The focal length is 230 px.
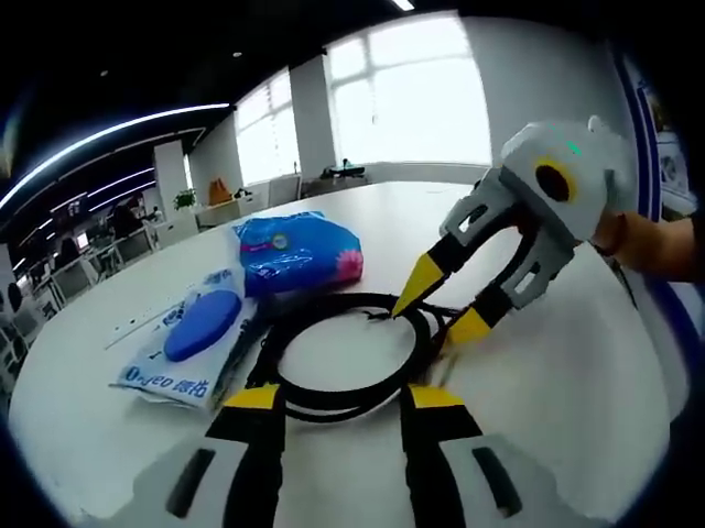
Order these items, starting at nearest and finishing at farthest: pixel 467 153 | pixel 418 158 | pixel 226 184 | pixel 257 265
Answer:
pixel 257 265 < pixel 467 153 < pixel 418 158 < pixel 226 184

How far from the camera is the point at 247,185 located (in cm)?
388.3

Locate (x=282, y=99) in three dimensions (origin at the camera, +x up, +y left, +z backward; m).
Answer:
(2.636, 0.950, -2.555)

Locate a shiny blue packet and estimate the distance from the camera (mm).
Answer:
(297, 252), 238 mm

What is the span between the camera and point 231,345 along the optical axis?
16.0 cm

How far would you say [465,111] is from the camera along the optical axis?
1.41 meters

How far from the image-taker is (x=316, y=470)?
0.09 meters

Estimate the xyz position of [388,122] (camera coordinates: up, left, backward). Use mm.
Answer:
(1575, -404, -1925)

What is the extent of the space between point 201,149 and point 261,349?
6107 millimetres

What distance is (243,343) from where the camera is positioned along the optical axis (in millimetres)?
178

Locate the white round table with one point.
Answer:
(552, 363)

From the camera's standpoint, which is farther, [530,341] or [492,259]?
[492,259]

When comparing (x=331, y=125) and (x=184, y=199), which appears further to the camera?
(x=184, y=199)

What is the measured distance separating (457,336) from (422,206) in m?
0.60

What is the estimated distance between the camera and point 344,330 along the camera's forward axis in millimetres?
197

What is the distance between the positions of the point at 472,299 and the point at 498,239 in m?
0.23

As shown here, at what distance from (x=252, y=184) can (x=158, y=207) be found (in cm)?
265.0

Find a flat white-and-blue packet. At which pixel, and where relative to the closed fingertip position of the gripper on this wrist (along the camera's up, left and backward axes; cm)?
(193,341), offset (-0.3, 13.2, -4.3)

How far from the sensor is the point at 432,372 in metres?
0.14

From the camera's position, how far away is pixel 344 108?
212.9 cm

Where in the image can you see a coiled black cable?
[329, 398]
